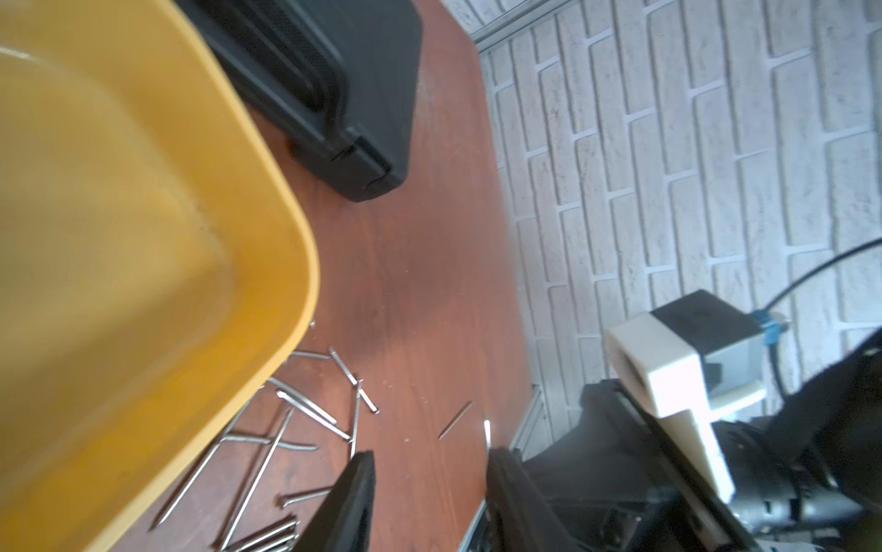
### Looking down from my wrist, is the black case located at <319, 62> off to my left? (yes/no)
yes

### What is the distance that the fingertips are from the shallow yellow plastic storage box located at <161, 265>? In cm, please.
16.4 cm

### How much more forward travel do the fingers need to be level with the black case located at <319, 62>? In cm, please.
17.4 cm

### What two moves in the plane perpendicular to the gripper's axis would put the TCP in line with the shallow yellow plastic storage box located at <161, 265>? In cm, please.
left 13.9 cm / up 2.5 cm

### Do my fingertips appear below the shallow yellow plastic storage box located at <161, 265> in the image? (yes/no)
yes

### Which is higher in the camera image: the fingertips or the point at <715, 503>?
the fingertips

